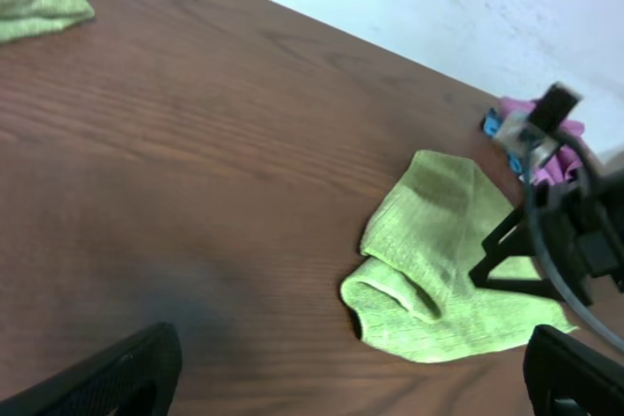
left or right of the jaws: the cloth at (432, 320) right
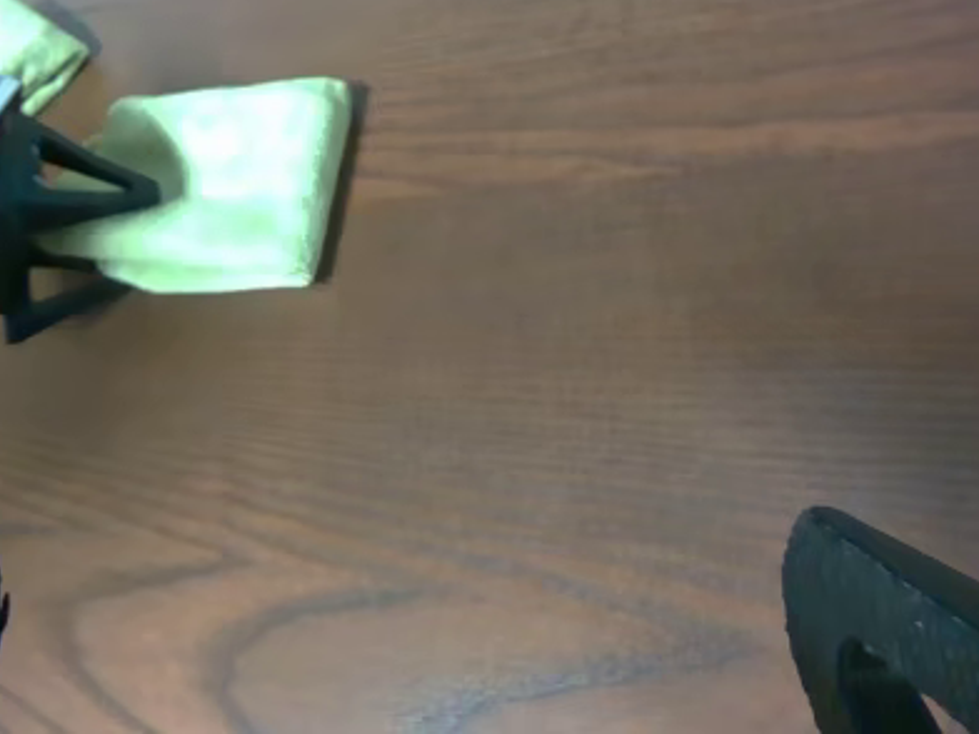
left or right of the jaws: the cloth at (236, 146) left
